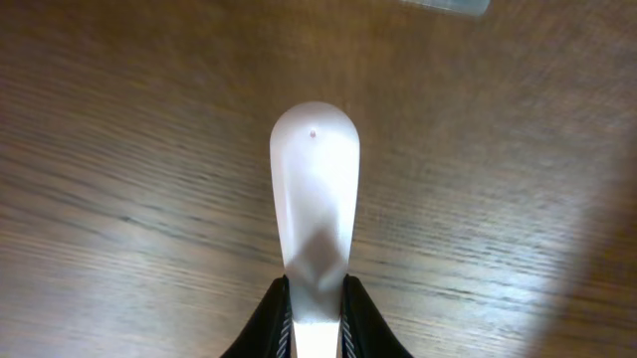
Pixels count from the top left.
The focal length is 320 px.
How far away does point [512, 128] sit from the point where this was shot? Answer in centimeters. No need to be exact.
Approximately 11 cm.
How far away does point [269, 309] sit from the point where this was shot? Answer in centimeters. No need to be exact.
Approximately 7 cm.
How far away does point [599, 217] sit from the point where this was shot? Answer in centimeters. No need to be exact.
Approximately 12 cm.
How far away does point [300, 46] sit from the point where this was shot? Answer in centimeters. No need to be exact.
Approximately 10 cm.
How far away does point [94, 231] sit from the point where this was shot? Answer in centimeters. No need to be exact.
Approximately 13 cm.
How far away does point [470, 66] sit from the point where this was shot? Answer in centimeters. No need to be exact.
Approximately 10 cm.
